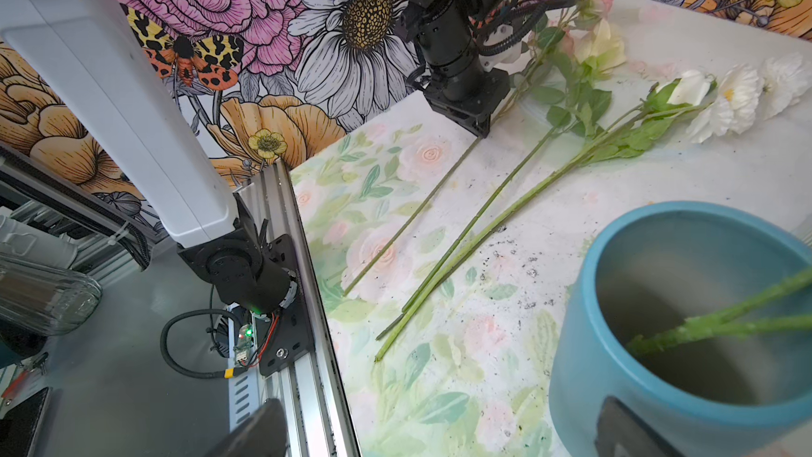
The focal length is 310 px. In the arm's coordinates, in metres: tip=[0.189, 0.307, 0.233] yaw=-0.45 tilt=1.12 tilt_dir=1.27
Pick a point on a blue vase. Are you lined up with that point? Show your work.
Blue vase: pixel (679, 258)
Going straight down, the gripper lands at: (517, 455)
Offset right in the picture ≈ 0.094 m
Offset up in the picture ≈ 0.052 m
Picture right, in the arm's axes = (cos(yaw), sin(yaw)) = (cos(-0.45), sin(-0.45)) = (0.900, -0.435)
Picture up, in the arm's axes = (-sin(yaw), cos(yaw)) = (0.435, 0.900)
Move = offset right × picture right + offset up × picture up = 0.094 × (0.900, -0.435) + 0.052 × (0.435, 0.900) = (0.107, 0.006) m
New position = tip + move = (0.189, 0.307) + (0.107, 0.006) = (0.296, 0.313) m
Distance to move = √(0.107² + 0.006²) = 0.107 m
Lined up (within 0.02 m)? 0.107 ≥ 0.02, so no
